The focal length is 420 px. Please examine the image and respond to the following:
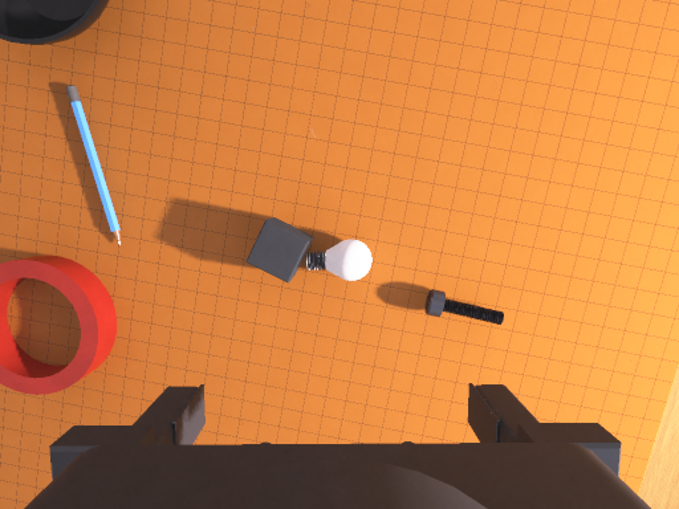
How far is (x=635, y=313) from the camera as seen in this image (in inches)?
12.27

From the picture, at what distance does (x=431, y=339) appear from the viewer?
12.67 inches

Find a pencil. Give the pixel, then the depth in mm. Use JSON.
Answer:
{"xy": [93, 161], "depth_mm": 309}

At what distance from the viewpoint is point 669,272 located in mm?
307

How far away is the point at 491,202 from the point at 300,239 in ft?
0.460

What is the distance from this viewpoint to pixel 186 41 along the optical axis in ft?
0.987

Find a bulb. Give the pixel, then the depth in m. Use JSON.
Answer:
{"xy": [342, 260], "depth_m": 0.288}

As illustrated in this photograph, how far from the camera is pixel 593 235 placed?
1.002 feet

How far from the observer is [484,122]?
0.980 ft

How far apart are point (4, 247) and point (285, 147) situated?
23.2 cm

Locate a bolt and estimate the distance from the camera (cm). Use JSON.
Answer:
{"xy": [459, 308], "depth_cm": 30.3}

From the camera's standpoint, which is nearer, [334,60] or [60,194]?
[334,60]

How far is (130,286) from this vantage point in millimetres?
327

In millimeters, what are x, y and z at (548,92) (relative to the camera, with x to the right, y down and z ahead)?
(145, -112, 294)

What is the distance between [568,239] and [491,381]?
0.120 metres

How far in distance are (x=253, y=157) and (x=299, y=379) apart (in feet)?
0.568

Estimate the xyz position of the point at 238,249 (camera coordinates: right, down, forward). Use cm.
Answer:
(-7.6, -0.3, 31.9)

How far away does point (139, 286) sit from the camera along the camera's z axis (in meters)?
0.327

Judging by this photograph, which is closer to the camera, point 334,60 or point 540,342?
point 334,60

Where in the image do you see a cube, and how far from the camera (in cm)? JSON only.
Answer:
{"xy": [279, 249], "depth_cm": 28.5}
